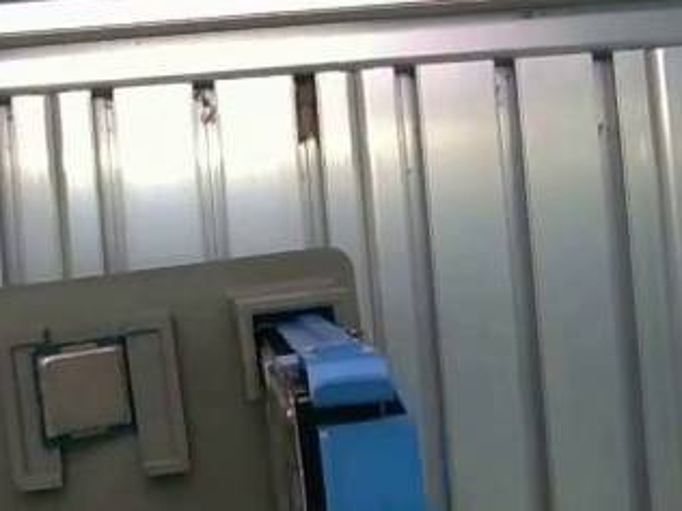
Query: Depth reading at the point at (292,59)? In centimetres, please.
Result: 33.6
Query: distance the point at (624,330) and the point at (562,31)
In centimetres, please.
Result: 12.2
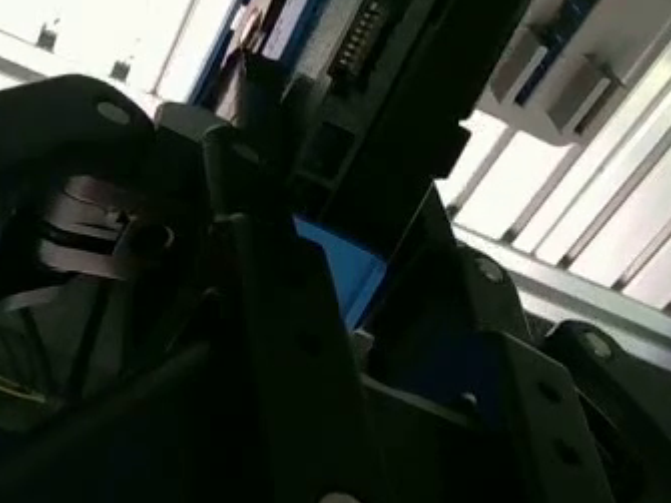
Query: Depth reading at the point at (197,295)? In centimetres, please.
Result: 9.8
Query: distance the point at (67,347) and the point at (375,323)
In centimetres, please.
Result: 148.8
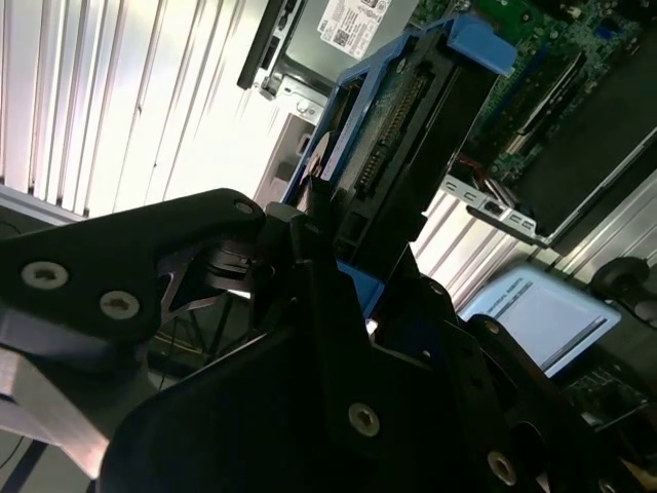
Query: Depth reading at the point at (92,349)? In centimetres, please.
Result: 6.2
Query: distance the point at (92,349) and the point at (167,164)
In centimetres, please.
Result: 54.8
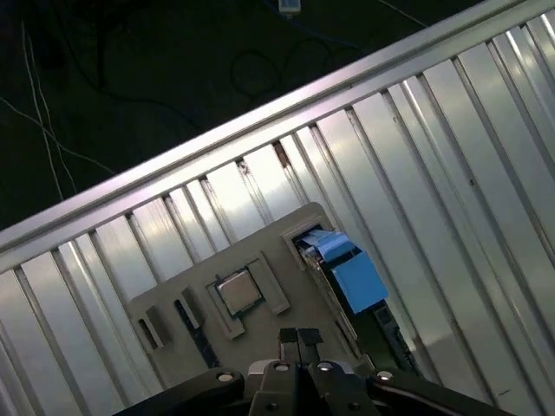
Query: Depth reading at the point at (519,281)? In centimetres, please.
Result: 34.0
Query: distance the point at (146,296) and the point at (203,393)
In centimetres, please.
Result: 24.6
